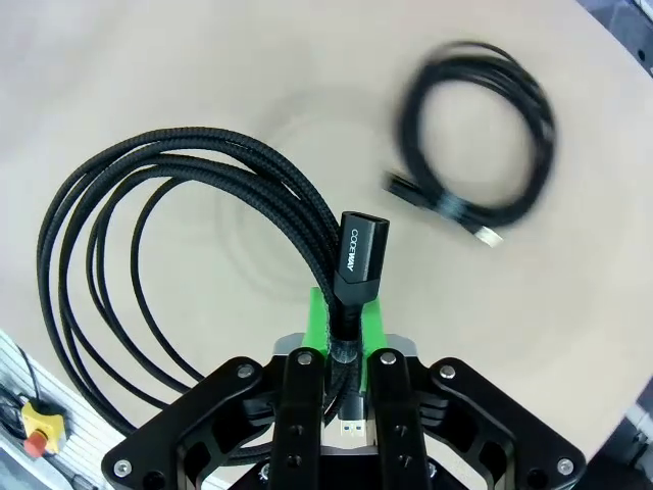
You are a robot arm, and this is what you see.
What's the distance from my viewpoint to the point at (206, 197)? Answer in cm. No need to be exact. Return JSON.
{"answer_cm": 28}
From where this photo was taken, how far away is the point at (27, 349)? Answer in cm. No need to be exact. Return JSON.
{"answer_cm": 31}
If I drew a straight line from the point at (173, 208) to the point at (27, 349), how long would it be? Answer in cm. No need to be exact. Return JSON.
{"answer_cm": 27}
Which is more close to camera, the point at (292, 207) or the point at (173, 208)? Return JSON.
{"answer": "point at (292, 207)"}
Say the depth of the point at (498, 270). Answer in cm. No need to be exact. Return JSON.
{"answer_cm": 28}
Camera-to-point at (198, 212) range? Answer in cm. No need to be exact. Return JSON.
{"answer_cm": 28}
How far off is the point at (59, 142) from whoever took this picture? Answer in cm. No need to be exact. Return JSON.
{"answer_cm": 27}
